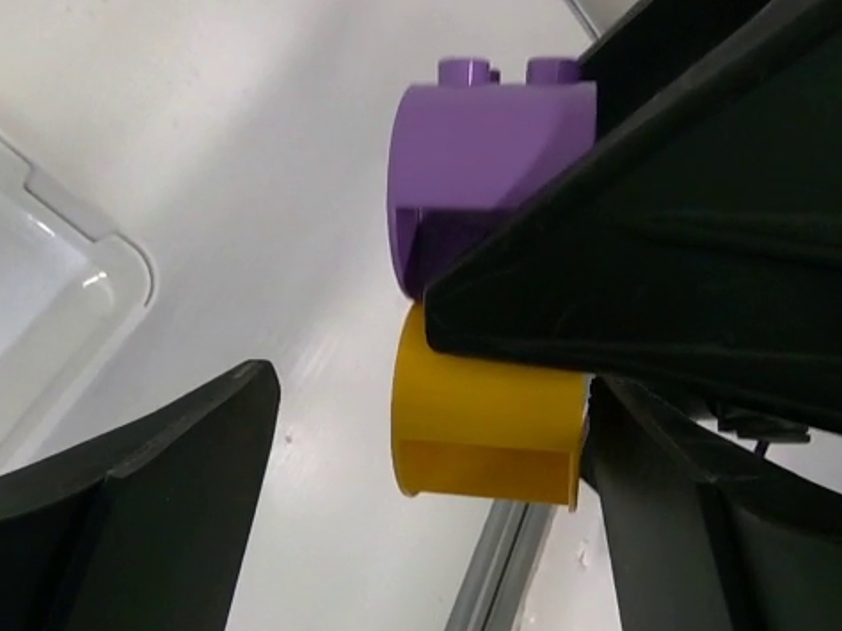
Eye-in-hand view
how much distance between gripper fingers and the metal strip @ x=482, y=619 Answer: 0.295 m
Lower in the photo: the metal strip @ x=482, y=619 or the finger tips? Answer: The metal strip @ x=482, y=619
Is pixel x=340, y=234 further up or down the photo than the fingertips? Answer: Up
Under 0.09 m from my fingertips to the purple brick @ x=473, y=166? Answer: Yep
